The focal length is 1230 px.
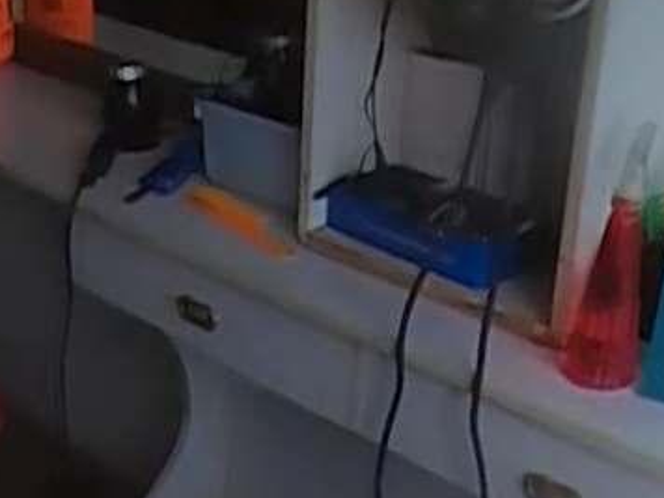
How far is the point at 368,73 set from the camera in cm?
136.5

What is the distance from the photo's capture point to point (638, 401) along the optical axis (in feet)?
3.989

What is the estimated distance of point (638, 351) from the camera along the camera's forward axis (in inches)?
48.92

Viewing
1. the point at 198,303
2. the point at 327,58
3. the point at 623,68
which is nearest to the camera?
the point at 623,68

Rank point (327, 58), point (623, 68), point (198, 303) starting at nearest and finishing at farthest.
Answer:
point (623, 68)
point (327, 58)
point (198, 303)

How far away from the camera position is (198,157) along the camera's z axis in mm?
1708

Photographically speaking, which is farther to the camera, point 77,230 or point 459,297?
point 77,230

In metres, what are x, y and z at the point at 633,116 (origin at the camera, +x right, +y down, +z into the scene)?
(0.288, -0.126, 1.224)

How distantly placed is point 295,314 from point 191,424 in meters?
0.360

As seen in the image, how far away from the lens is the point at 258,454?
1736mm

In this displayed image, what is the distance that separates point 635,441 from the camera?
3.944 feet

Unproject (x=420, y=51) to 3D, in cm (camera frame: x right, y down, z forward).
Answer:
(10.0, -22.6, 144.6)

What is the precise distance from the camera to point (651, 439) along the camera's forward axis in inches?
47.11

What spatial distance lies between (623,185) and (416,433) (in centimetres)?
34.8

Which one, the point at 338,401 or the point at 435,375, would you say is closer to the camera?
the point at 435,375

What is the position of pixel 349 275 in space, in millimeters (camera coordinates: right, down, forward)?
(20, 30, 1419)

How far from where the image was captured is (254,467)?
5.830 feet

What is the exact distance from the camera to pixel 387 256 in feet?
4.576

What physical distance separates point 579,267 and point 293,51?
1.840 feet

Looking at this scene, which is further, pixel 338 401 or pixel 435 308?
pixel 338 401

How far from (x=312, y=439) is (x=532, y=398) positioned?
472 mm

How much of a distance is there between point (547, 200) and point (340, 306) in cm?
26.5

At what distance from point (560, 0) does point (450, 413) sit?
0.429 m
